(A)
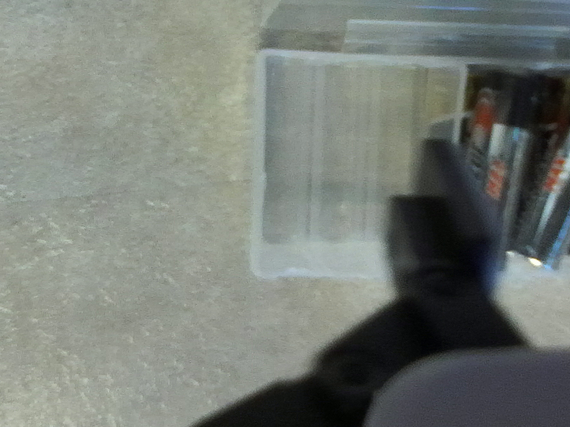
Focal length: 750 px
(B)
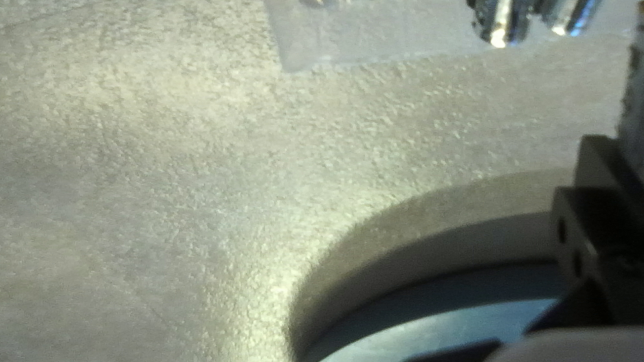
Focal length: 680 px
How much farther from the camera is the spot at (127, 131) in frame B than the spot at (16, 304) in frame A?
3.3 cm

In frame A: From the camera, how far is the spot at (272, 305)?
21.3 cm

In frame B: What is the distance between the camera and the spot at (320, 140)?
23.4 cm

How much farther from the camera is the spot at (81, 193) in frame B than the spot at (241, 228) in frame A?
5.2 cm

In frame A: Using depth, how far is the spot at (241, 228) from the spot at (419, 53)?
6.9 cm

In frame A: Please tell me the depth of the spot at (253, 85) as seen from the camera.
20.0 cm

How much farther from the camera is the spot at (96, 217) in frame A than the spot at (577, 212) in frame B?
6.2 cm

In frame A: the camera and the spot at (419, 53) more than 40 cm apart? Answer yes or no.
No

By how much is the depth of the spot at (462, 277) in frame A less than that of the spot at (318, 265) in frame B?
16.7 cm

